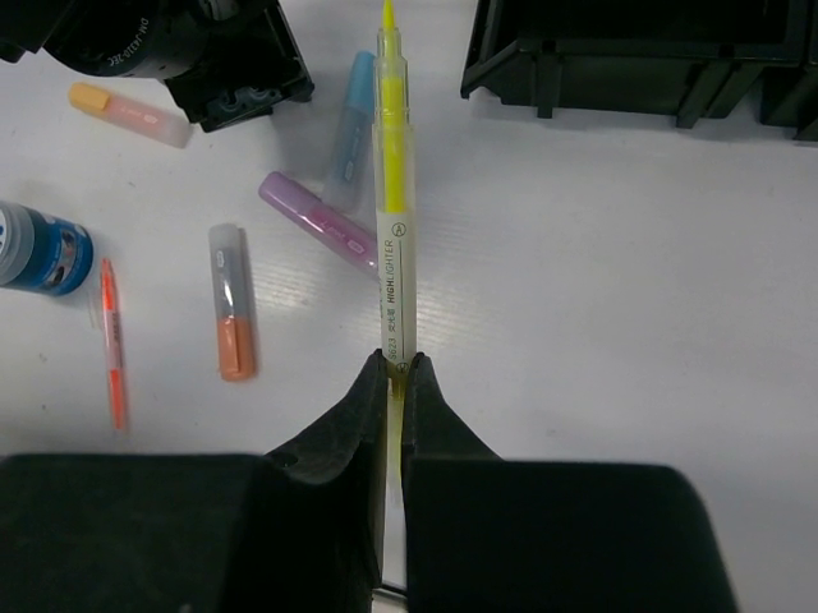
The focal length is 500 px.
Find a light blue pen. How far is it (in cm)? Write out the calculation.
Pixel: (353, 141)
Edge pixels: (338, 210), (373, 55)
Size in pixels = √((373 - 338)² + (210 - 55)²) = 159 px
Real size ≈ 11.6 cm
Distance = focal length × real size / size in pixels = 500 × 11.6 / 159 = 36.5 cm
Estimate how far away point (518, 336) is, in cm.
33.0
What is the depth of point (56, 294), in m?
0.40
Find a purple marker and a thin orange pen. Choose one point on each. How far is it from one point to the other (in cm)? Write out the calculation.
Purple marker: at (294, 201), depth ≈ 36.1 cm
Thin orange pen: at (109, 284), depth ≈ 39.9 cm
Difference in the image plane ≈ 17.0 cm
Depth difference = 39.9 - 36.1 = 3.8 cm
Straight-line distance = √(difference in the image plane² + depth difference²) = √(17.0² + 3.8²) = 17.4 cm
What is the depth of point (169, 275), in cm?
39.2
